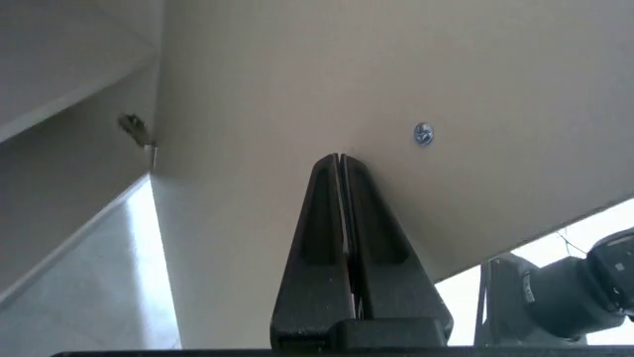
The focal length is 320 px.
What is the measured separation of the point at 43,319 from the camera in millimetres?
530

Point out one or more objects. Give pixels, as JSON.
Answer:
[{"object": "screw", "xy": [424, 132]}]

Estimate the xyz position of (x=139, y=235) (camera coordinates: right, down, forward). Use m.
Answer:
(-0.370, 0.110, 0.666)

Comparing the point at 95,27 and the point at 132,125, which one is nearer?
the point at 95,27

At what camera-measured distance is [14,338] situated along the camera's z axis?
503 mm

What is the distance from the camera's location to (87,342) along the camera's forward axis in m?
0.54

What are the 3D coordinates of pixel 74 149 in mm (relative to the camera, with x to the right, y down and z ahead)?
(-423, -59, 556)

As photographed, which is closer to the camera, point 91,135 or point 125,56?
point 125,56

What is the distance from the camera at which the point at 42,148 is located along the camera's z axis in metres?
0.53

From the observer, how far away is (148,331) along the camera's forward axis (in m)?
0.60

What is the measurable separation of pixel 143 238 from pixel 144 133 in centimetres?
24.6

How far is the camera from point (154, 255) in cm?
66.4

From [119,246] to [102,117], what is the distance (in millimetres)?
255

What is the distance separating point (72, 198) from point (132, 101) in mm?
188

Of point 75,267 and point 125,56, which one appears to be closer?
point 125,56

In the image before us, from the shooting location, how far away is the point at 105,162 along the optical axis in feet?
1.88

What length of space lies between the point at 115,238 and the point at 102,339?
188mm

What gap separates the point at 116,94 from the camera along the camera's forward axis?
0.51 metres
